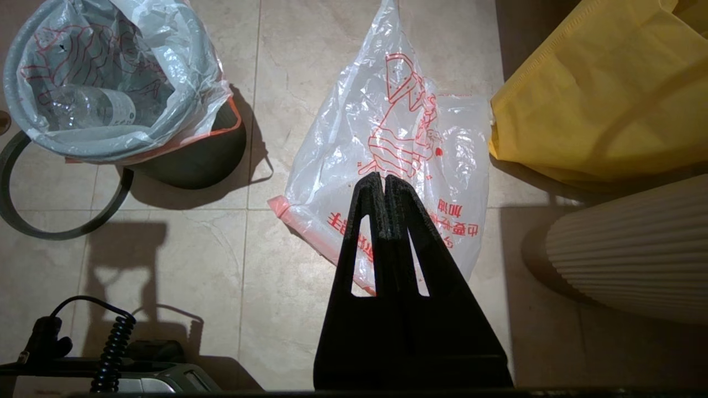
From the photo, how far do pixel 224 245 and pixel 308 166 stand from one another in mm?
224

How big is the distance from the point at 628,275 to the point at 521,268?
0.240 metres

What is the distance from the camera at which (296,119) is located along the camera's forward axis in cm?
71.0

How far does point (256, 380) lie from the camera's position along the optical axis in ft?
1.999

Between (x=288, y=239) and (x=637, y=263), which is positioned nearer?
(x=637, y=263)

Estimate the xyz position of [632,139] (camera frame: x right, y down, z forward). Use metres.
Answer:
(0.371, -0.080, 0.465)

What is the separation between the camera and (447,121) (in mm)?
611

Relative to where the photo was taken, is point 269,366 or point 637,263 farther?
point 269,366

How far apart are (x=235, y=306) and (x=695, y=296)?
0.636 m

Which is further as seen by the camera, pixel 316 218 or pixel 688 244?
pixel 316 218

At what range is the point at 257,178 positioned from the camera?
69.2cm

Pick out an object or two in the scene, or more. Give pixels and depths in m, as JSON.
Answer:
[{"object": "new bag", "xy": [399, 165], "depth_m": 0.622}]

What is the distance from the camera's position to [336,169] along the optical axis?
24.64 inches

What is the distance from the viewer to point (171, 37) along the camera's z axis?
493mm

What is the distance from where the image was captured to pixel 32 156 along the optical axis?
705 mm

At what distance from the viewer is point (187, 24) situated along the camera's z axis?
46.8cm

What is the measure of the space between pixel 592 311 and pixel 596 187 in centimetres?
23.1

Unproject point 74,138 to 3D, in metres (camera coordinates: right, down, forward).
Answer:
(-0.355, -0.077, 0.441)
